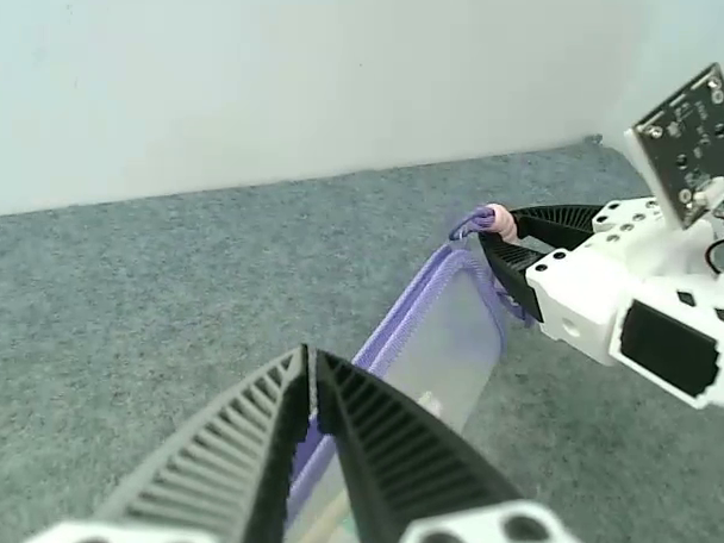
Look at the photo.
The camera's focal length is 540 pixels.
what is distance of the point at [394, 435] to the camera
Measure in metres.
0.101 metres.

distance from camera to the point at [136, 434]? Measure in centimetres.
36.5 centimetres.

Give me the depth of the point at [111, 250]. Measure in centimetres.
48.0 centimetres.

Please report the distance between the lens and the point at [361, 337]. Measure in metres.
0.461 metres.

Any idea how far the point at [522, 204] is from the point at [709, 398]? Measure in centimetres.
49.5 centimetres.

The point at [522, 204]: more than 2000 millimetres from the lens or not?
No.

